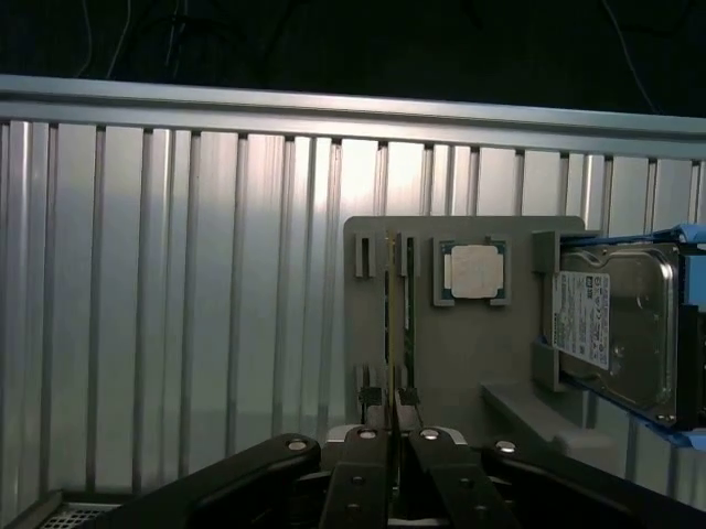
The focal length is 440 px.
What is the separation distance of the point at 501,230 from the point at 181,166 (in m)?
0.273

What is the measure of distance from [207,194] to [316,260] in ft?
0.349

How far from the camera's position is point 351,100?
365 millimetres

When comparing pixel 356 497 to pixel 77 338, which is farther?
pixel 77 338

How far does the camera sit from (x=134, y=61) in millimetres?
1208

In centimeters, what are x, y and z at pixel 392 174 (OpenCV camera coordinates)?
(3.4, -8.1, 36.9)

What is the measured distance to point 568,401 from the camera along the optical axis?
36.9 centimetres

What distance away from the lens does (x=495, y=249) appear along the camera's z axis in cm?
35.0

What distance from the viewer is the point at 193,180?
0.365m

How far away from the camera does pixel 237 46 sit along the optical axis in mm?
1192

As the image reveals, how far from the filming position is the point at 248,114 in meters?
0.365

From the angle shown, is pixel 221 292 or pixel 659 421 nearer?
pixel 659 421

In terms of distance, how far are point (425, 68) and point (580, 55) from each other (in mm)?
447

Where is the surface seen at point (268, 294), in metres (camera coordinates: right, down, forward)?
(-0.070, 0.021, 0.366)

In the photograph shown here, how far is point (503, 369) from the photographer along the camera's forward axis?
365 mm

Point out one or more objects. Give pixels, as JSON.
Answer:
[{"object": "held ram", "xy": [391, 330]}]

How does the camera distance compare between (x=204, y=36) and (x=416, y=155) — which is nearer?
(x=416, y=155)

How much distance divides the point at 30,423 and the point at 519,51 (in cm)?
134.7
